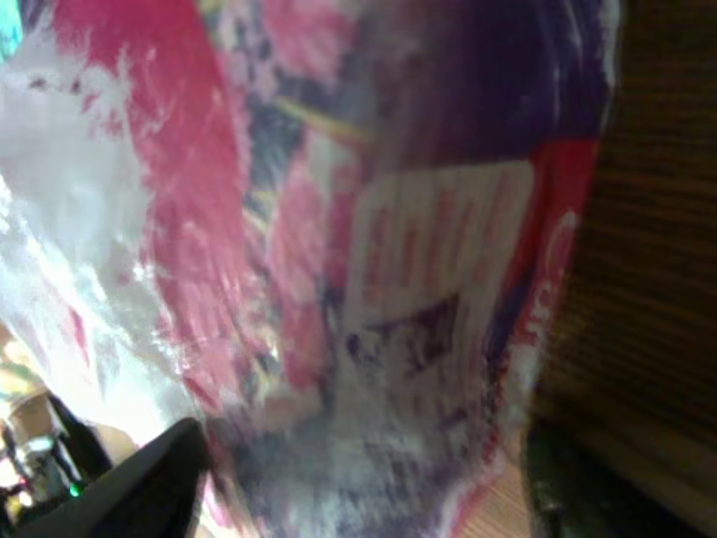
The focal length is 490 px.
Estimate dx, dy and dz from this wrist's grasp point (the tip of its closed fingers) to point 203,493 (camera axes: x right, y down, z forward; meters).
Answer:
(-0.030, 0.010, 0.000)

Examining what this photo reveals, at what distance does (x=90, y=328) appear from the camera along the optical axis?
8.0 centimetres

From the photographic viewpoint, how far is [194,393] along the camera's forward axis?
0.07 m

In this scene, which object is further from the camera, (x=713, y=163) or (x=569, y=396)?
(x=569, y=396)

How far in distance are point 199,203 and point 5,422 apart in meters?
2.99

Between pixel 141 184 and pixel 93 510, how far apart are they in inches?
1.65

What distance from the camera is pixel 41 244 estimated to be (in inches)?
3.06

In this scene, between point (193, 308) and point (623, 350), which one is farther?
point (623, 350)

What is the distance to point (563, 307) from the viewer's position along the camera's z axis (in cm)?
8.9

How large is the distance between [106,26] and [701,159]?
8.2cm

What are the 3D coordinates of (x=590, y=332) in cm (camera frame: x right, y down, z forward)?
(4.1, 1.1, 8.6)

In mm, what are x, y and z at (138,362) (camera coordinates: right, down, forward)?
(-34, 15, 75)

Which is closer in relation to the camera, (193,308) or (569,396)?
(193,308)

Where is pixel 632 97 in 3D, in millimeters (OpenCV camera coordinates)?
(41, -26, 72)

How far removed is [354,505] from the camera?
0.217ft

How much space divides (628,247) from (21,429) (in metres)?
2.91

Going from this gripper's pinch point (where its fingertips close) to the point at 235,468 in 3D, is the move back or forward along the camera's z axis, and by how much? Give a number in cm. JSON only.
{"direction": "back", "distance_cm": 2.3}

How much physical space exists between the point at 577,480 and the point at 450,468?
0.02m

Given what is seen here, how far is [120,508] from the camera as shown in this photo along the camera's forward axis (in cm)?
6.4

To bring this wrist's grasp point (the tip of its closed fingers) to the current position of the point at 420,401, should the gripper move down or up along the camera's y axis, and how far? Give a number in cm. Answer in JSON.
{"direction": "up", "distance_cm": 1.8}

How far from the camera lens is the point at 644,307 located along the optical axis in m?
0.08

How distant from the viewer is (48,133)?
0.228ft

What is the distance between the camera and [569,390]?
0.09 m

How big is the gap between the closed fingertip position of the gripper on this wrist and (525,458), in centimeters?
3.3
